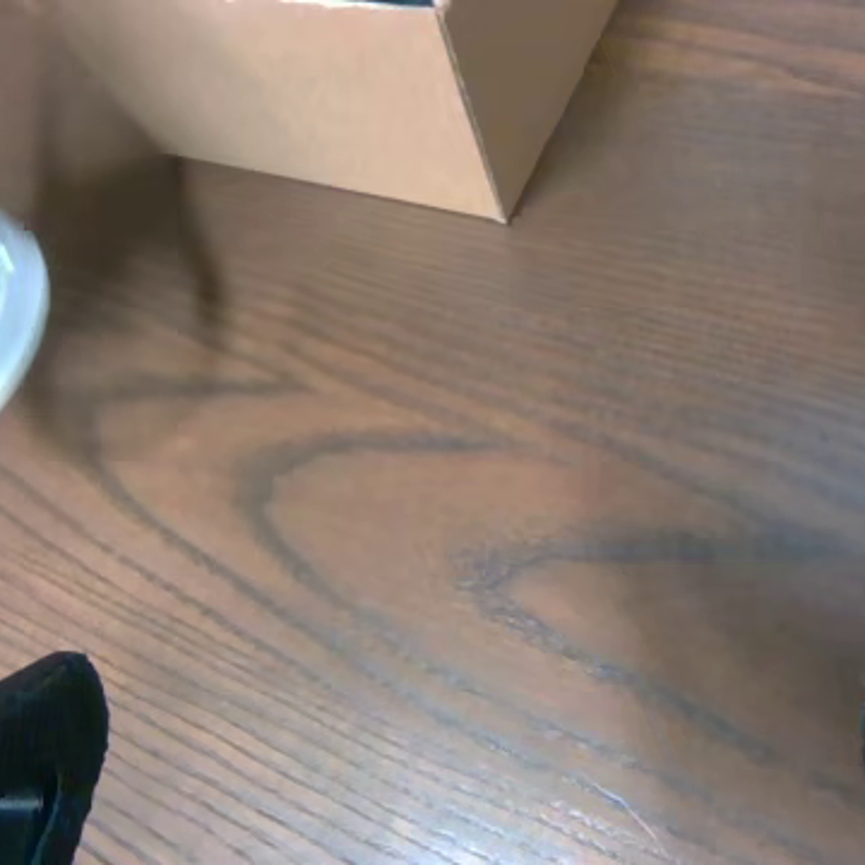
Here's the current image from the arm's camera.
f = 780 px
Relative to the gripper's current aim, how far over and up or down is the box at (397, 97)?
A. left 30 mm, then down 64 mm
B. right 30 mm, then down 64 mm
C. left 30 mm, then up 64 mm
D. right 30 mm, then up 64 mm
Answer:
C
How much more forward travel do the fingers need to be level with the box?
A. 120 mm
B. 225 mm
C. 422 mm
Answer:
B
